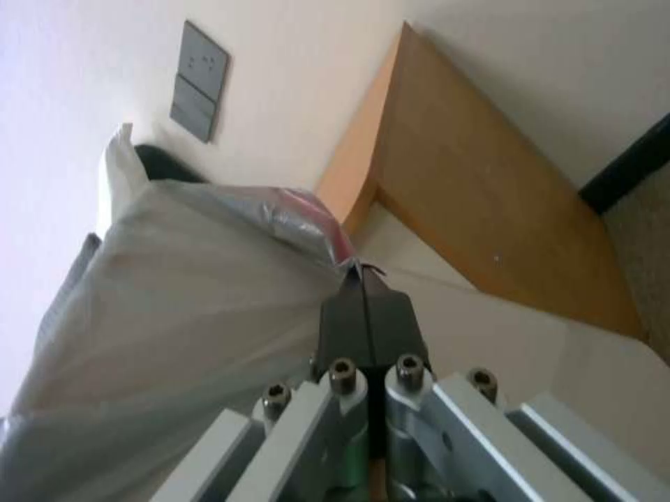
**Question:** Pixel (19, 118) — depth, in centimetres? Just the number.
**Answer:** 81.1

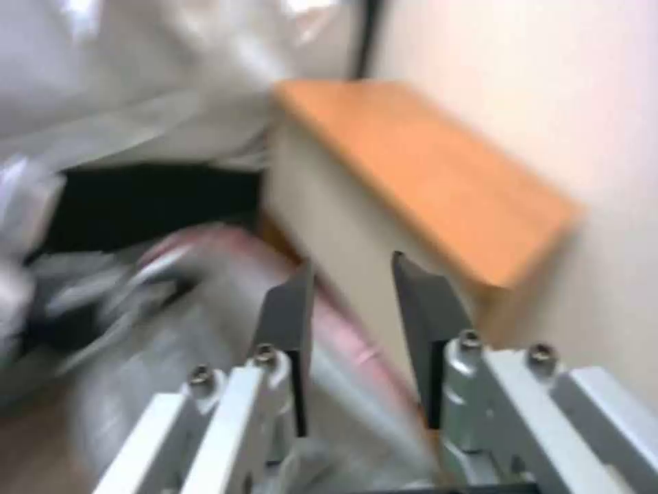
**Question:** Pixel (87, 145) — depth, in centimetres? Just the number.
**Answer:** 38.2

